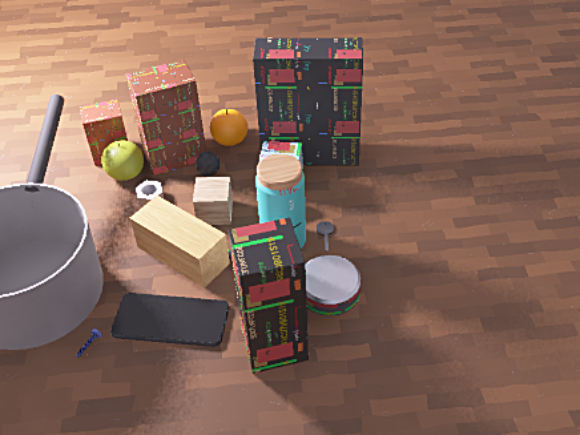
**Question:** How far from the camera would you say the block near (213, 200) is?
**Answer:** 110.5 cm.

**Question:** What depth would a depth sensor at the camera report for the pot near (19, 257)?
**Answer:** 110.5 cm.

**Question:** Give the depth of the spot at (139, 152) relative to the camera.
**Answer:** 119.3 cm.

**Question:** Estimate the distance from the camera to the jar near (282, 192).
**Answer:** 99.8 cm.

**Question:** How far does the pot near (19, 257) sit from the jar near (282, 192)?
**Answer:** 41.1 cm.

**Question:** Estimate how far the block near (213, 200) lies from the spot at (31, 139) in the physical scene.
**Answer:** 40.0 cm.

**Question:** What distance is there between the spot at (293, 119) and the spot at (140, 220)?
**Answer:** 28.2 cm.

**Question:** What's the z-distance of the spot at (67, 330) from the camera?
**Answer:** 101.1 cm.

